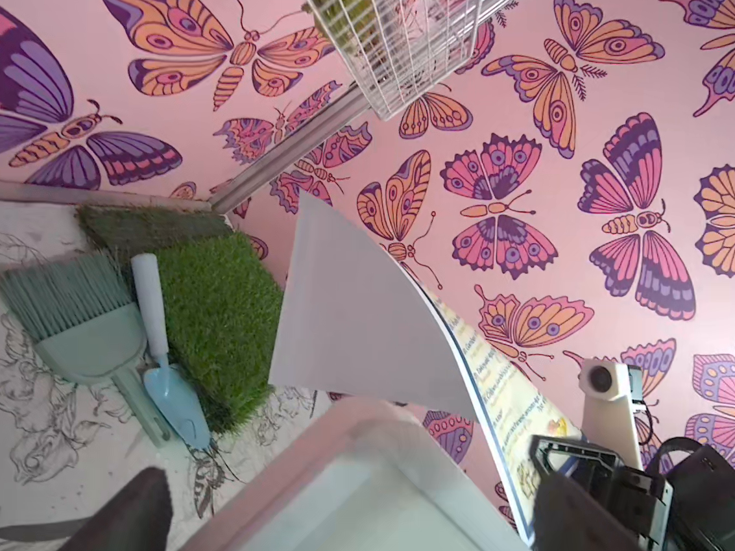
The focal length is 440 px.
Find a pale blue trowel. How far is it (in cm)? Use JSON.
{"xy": [172, 392], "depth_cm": 45.1}
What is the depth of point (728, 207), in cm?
70.0
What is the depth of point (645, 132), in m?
0.72
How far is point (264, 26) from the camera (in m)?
0.49
